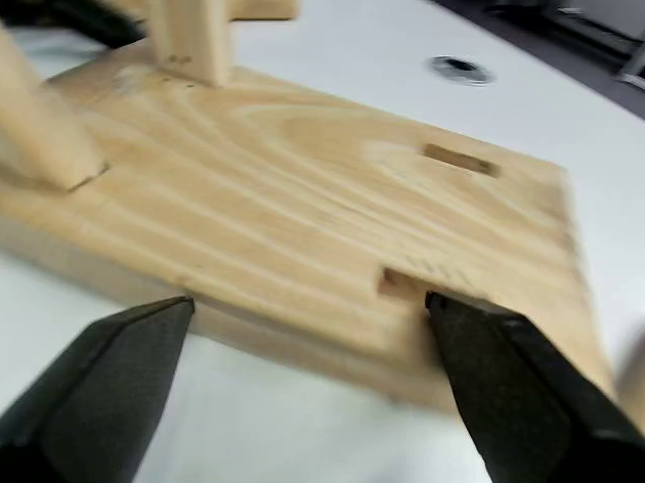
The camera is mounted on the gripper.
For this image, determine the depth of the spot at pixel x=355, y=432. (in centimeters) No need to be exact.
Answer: Approximately 10 centimeters.
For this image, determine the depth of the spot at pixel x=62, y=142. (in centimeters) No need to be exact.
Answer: Approximately 11 centimeters.
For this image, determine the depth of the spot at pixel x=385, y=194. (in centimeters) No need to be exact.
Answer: Approximately 13 centimeters.
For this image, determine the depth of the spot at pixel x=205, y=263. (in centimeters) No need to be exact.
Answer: Approximately 10 centimeters.
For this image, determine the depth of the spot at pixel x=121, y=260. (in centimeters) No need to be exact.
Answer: Approximately 10 centimeters.
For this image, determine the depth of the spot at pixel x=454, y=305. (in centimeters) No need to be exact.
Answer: Approximately 8 centimeters.
